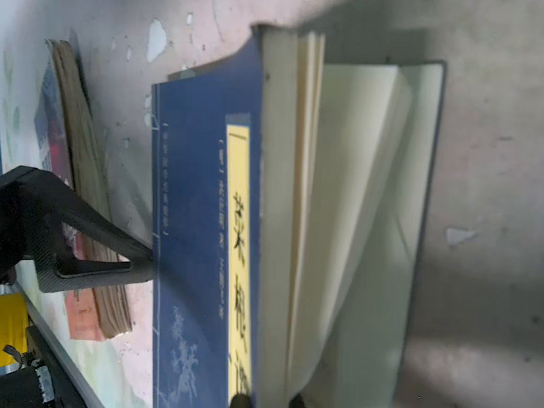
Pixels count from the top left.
viewer distance to the surface at (x=149, y=161) - 0.194 m.
spatial distance the surface at (x=234, y=9) to the surface at (x=384, y=79) - 0.075 m.
farthest of the surface at (x=234, y=9) and the surface at (x=118, y=397) - The surface at (x=118, y=397).
which nearer the surface at (x=232, y=146) vs the surface at (x=229, y=18) - The surface at (x=232, y=146).
